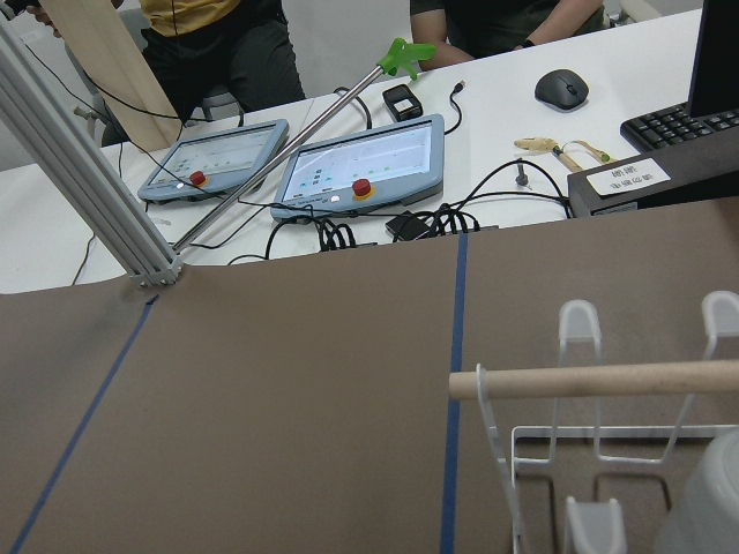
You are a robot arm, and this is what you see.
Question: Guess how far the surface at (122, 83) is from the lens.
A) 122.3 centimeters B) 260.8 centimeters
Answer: A) 122.3 centimeters

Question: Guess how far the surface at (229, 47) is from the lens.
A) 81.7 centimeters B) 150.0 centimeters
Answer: B) 150.0 centimeters

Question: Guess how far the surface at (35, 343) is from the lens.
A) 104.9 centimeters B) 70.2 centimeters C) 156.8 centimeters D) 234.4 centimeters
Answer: B) 70.2 centimeters

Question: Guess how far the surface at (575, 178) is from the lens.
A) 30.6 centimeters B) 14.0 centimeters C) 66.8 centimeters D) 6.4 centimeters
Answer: C) 66.8 centimeters

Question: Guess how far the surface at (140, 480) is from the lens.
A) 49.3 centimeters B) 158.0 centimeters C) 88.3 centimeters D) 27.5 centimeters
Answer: A) 49.3 centimeters

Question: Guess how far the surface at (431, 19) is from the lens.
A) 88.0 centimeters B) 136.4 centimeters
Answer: B) 136.4 centimeters

